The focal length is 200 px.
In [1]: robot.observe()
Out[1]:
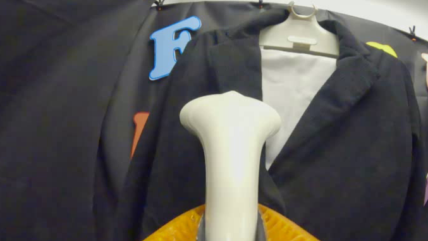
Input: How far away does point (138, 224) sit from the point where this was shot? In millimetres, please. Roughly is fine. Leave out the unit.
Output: 246
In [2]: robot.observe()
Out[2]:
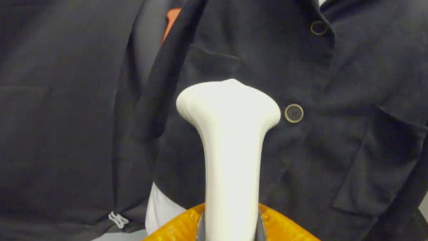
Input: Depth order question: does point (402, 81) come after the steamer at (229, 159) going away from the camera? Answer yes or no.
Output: yes
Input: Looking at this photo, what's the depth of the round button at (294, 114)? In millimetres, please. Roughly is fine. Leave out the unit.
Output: 207
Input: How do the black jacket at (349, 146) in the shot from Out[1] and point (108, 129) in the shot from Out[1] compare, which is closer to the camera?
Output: black jacket at (349, 146) in the shot from Out[1]
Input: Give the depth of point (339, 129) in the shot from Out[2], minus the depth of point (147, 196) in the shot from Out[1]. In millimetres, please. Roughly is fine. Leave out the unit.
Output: -53
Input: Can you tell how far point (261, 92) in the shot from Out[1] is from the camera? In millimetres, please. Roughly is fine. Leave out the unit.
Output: 241
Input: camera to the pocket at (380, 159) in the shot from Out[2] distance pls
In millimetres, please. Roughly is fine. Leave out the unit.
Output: 171
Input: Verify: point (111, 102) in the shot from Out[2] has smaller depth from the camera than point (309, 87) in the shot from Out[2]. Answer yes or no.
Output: no
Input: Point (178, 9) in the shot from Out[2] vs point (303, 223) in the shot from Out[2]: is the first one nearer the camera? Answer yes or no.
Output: no
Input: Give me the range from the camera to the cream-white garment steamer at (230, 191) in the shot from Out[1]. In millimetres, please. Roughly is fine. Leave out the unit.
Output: 114
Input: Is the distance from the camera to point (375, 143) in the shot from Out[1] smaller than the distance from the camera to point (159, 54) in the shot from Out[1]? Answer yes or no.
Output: yes
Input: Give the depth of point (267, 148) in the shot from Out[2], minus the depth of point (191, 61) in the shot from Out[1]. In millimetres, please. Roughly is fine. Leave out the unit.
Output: -93
